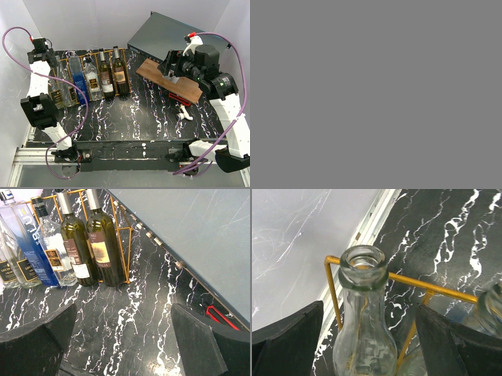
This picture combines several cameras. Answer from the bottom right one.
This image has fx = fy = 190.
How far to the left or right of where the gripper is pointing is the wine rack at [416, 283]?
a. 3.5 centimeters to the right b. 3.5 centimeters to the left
a. 3.5 centimeters to the right
